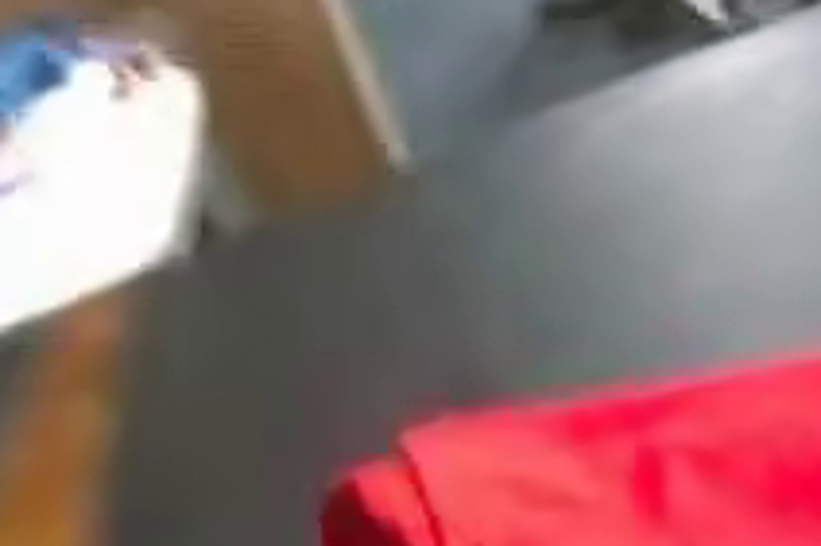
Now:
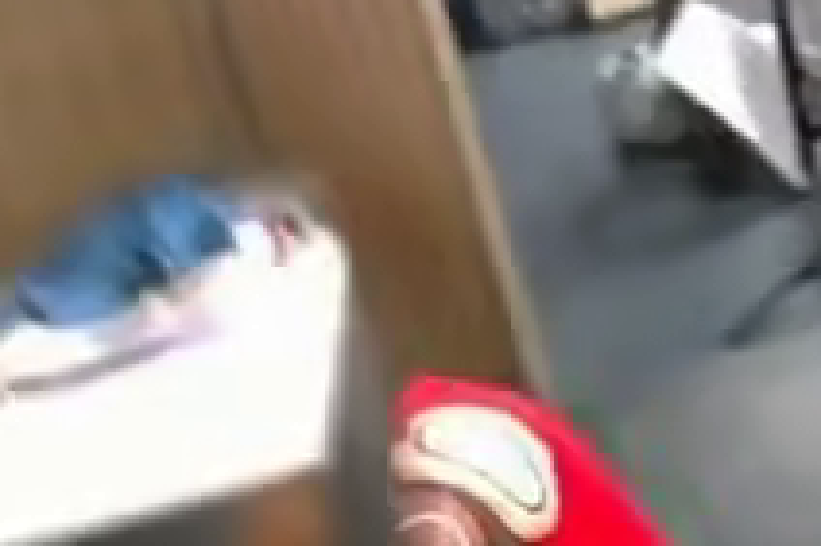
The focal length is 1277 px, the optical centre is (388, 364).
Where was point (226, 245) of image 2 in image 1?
[59, 81]
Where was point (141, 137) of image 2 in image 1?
[0, 5]
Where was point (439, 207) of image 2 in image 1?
[298, 31]
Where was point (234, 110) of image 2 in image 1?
out of view
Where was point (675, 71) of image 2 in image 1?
out of view
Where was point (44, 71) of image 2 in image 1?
out of view
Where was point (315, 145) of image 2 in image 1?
out of view
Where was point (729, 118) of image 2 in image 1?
out of view
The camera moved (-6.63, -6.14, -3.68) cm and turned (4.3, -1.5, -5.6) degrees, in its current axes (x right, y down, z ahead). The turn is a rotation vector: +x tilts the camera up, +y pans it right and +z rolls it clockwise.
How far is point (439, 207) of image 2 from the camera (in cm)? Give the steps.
Match in image 1: (298, 31)
Lens distortion: small
Corrected for the turn = (298, 31) rotated by (-4.3, 1.5, 5.6) degrees = (360, 126)
Shift in y = 126 − 207 = -81 px
Pixels from centre = 126 − 364 = -238 px
Depth = (focal length × move down − pixels from centre × move ahead) ÷ shift = (1277 × (-6.14) − (-238) × (-3.68)) ÷ (-81) = (-7840.78 − 875.84) ÷ (-81) = -8716.62 ÷ (-81) = 107.6 cm
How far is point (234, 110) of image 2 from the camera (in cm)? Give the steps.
Match in image 1: out of view, so can't triangulate
Estimated depth ≈ 140.9 cm
